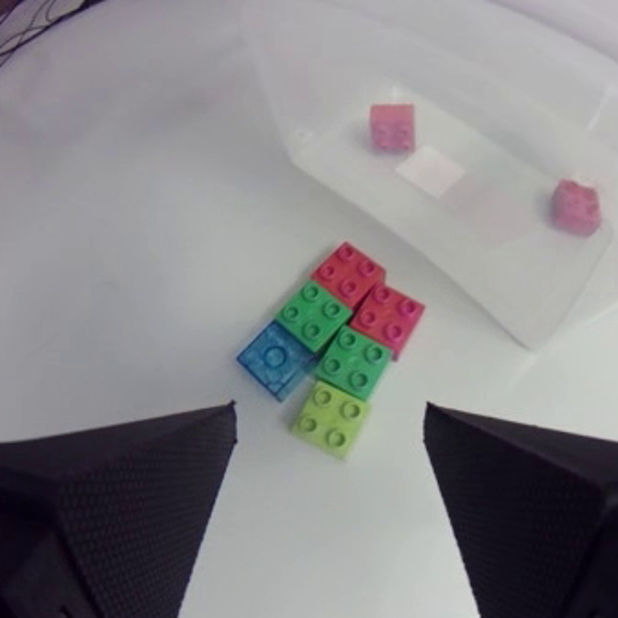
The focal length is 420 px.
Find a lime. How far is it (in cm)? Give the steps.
Pixel: (332, 418)
Edge pixels: (317, 447), (344, 393)
Span in pixels = √((344 - 317)² + (447 - 393)²) = 60 px
Actual span ≈ 3.1 cm
Distance = focal length · actual span / span in pixels = 420 · 3.1 / 60 = 21.7 cm
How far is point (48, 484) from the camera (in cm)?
4.3
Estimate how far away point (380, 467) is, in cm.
21.2
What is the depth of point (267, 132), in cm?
31.9
